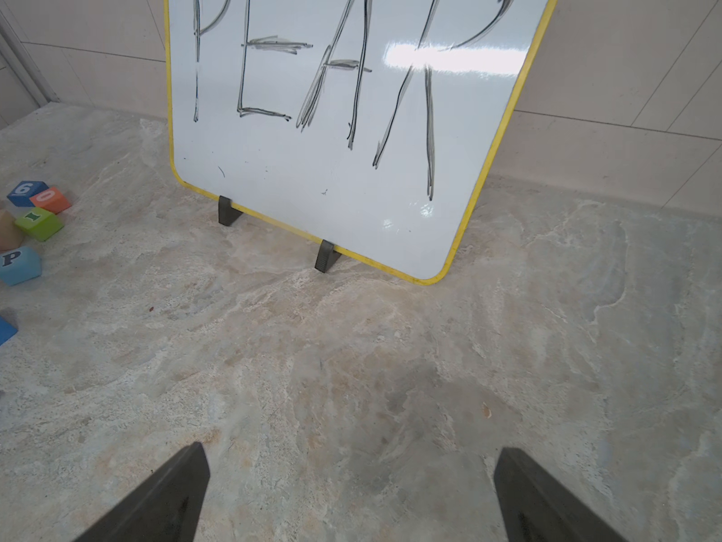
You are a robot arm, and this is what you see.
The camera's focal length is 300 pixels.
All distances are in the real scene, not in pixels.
The distance from the spot at (425, 93) to the spot at (241, 91) is 18.5 cm.
The spot at (425, 93) appears at a camera distance of 25.4 cm.
As for the spot at (305, 185) and the spot at (253, 433), the farther away is the spot at (305, 185).
The spot at (506, 119) is at a depth of 24.0 cm.
Measured from the camera, the spot at (241, 91) is 31.1 cm away.
Between the spot at (430, 389) and the spot at (407, 314), the one that comes first in depth is the spot at (430, 389).
In the real scene, the spot at (506, 119) and the spot at (407, 314) are separated by 17.2 cm, point to point.
Straight-line distance, the spot at (430, 389) to the spot at (253, 433): 15.0 cm.
